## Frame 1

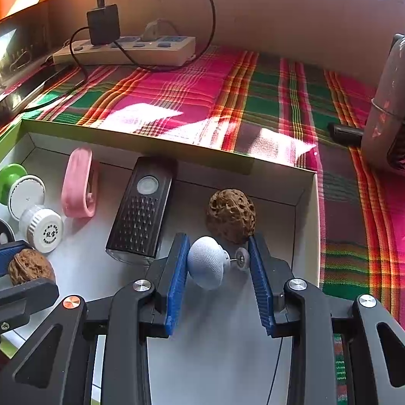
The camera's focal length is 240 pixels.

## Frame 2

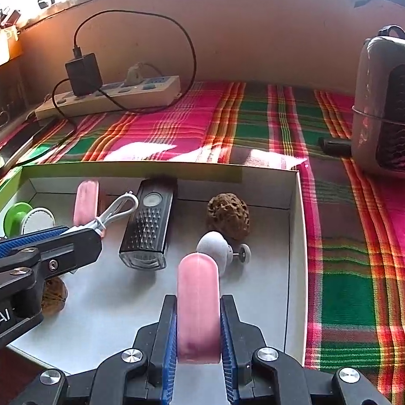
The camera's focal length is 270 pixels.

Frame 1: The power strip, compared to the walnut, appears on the left side in the image.
